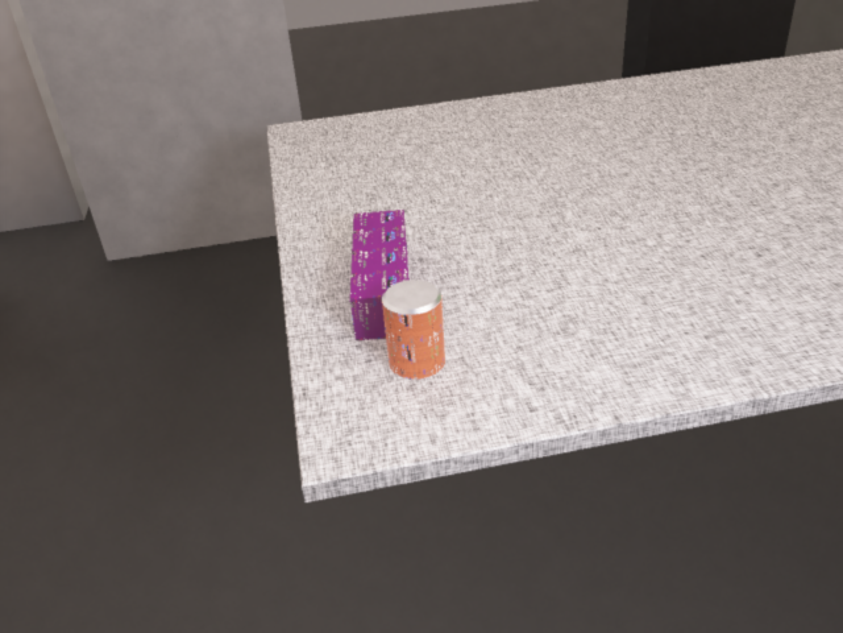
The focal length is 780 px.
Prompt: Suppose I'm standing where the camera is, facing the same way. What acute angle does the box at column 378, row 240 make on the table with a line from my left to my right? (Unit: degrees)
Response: 87 deg.

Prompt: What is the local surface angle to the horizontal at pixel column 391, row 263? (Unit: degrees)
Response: 0 deg.

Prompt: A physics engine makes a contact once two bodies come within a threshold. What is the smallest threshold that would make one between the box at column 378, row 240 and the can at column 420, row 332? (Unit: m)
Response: 0.024 m.

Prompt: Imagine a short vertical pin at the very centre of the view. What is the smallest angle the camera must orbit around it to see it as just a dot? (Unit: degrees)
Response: 55 deg.

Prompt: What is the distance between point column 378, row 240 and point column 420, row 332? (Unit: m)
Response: 0.254 m.

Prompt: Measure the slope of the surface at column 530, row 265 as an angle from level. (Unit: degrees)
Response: 0 deg.

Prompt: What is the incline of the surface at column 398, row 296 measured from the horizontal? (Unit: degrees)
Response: 0 deg.

